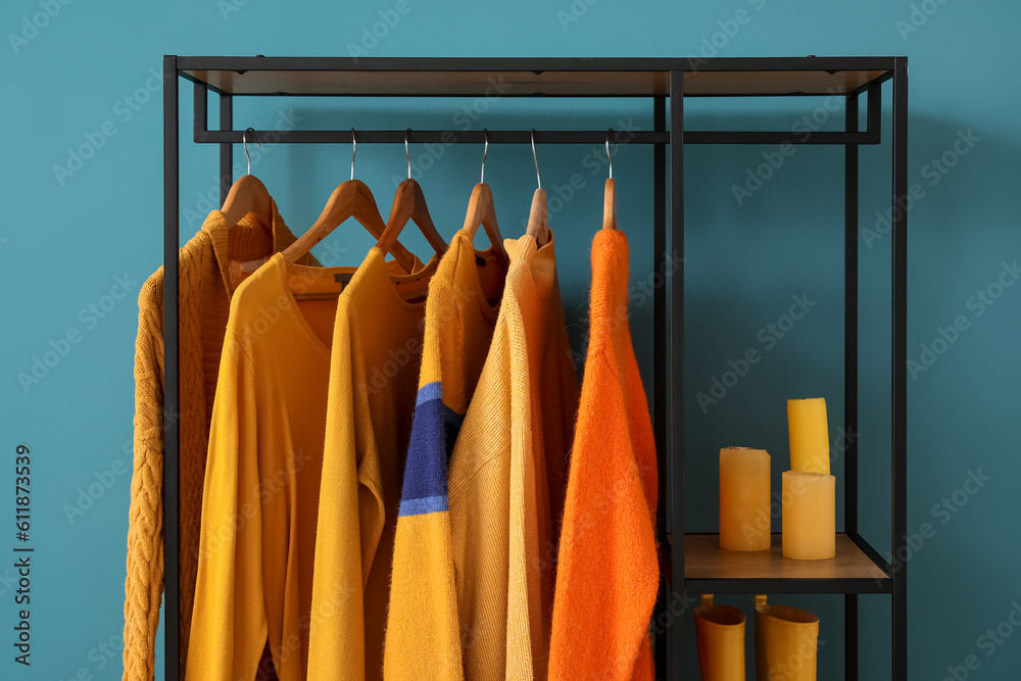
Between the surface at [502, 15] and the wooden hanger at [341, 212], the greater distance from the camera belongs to the surface at [502, 15].
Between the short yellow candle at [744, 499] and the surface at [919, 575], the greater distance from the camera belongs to the surface at [919, 575].
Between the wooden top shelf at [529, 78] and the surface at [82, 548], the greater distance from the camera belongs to the surface at [82, 548].
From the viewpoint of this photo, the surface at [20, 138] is 192 cm away.
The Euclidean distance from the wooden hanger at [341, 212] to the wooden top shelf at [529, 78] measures 35 cm.
